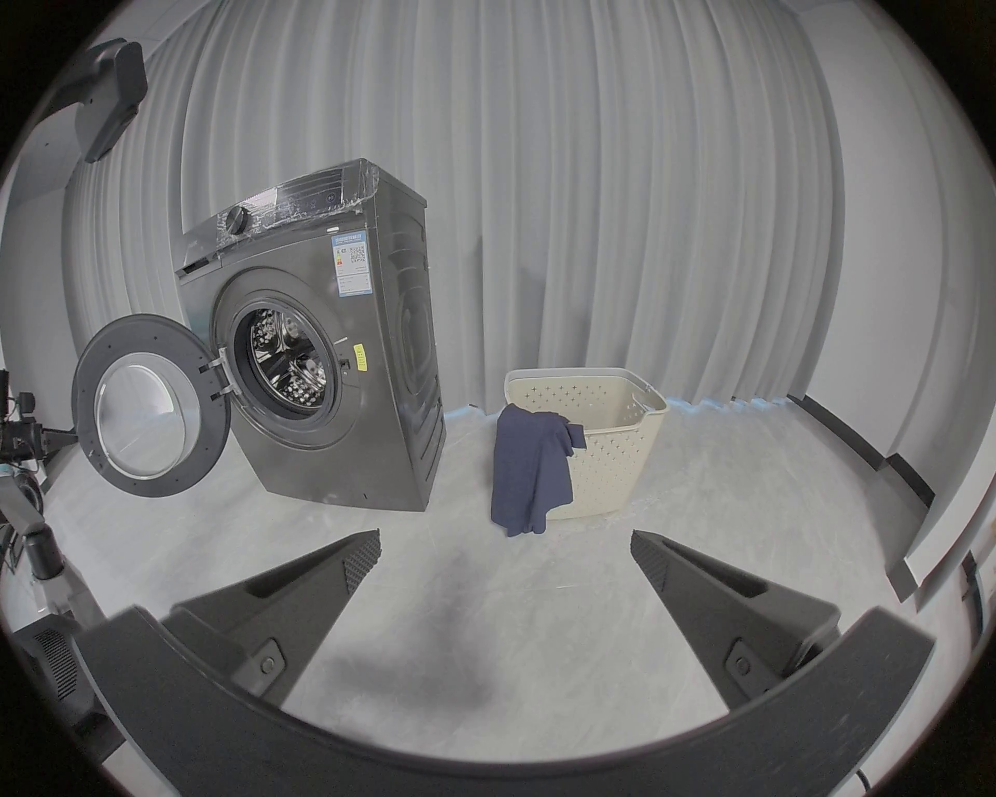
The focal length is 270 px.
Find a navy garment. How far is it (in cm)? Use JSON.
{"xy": [534, 444], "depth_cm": 51.2}
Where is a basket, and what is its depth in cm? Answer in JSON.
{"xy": [620, 413], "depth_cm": 78.7}
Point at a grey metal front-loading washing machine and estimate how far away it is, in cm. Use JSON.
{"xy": [306, 283], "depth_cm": 42.0}
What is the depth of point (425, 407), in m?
0.758
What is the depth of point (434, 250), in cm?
87.5
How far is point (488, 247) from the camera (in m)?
0.866
